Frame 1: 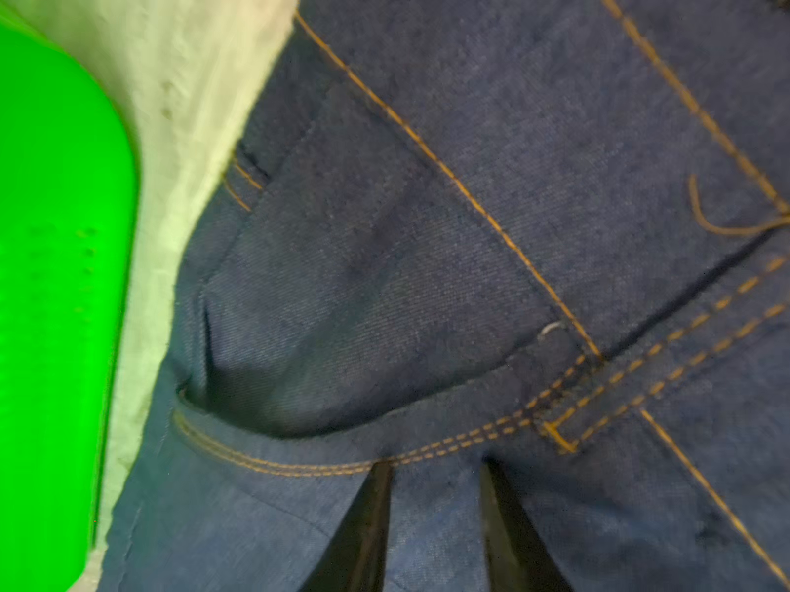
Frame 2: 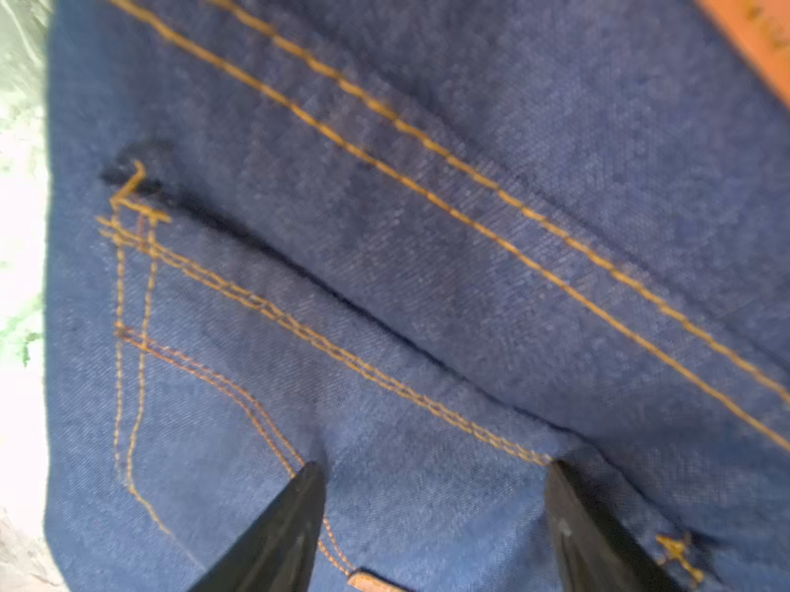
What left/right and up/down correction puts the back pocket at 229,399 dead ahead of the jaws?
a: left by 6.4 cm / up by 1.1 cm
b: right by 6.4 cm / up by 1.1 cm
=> a
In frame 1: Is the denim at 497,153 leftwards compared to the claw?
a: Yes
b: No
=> b
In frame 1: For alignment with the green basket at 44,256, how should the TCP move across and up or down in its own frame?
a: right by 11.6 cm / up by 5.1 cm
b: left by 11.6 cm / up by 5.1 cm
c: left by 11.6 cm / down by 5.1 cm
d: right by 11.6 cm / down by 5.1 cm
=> b
